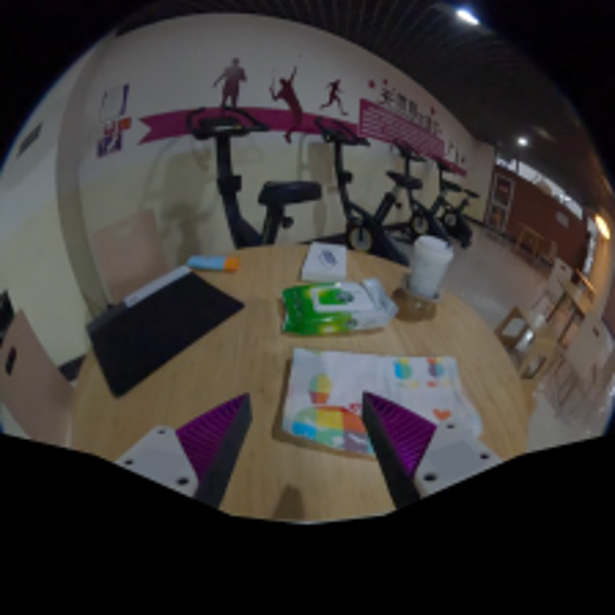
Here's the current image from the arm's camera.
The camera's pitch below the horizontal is 37 deg.
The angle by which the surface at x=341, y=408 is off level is 5 deg.
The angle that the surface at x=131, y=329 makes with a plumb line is 86 deg.
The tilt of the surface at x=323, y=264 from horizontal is 4 deg.
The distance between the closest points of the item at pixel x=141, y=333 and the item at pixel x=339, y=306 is 8 centimeters.
